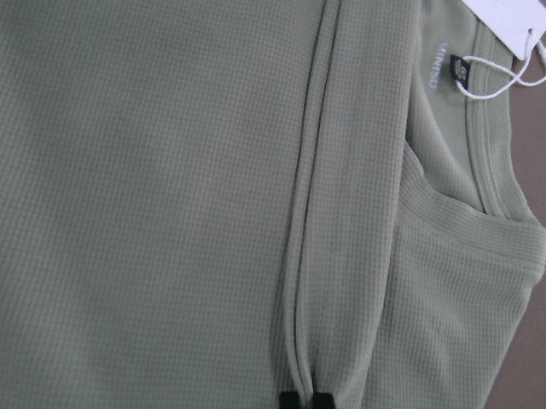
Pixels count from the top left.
From where this photo was taken, how far away is point (x=41, y=80)? Report lengths in mm.
About 156 millimetres

Give the depth of point (x=364, y=118) relative to the camera. Report lengths in mm.
About 186 millimetres

How far away from the viewer does point (x=356, y=154) sit? Report lengths in mm.
About 183 millimetres

does point (x=206, y=118) exceed 340 millimetres in distance from the camera
Reply YES or NO.
NO

